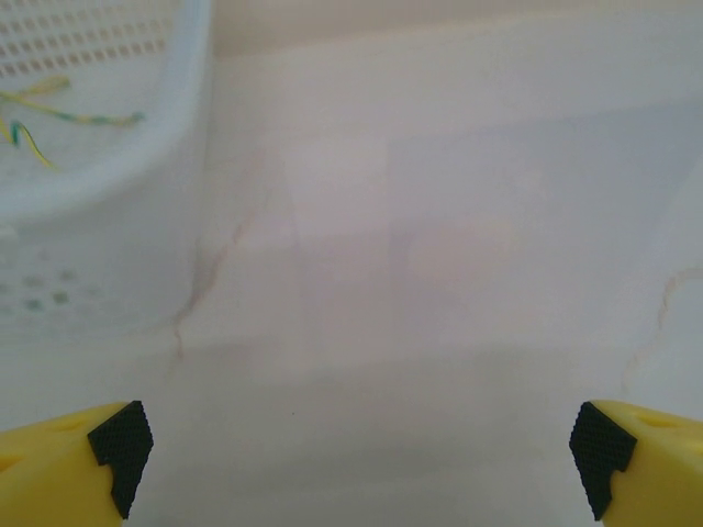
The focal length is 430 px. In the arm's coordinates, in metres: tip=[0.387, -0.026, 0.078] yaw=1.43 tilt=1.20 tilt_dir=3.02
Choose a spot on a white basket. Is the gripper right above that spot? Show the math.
White basket: at (99, 231)
Spot straight below the gripper: (372, 503)
Gap right in the picture ~ -0.074 m
Gap up in the picture ~ 0.055 m
Picture right, in the arm's axes = (cos(yaw), sin(yaw)) = (cos(1.43), sin(1.43)) = (0.140, 0.990)
Picture up, in the arm's axes = (-sin(yaw), cos(yaw)) = (-0.990, 0.140)
Move = gap right * picture right + gap up * picture up = -0.074 * (0.140, 0.990) + 0.055 * (-0.990, 0.140) = (-0.065, -0.066) m
Goal = tip + move = (0.387, -0.026) + (-0.065, -0.066) = (0.322, -0.092) m
Distance to move = sqrt((-0.065)**2 + (-0.066)**2) = 0.093 m
Lined up (within 0.02 m)? 0.093 >= 0.02, so no
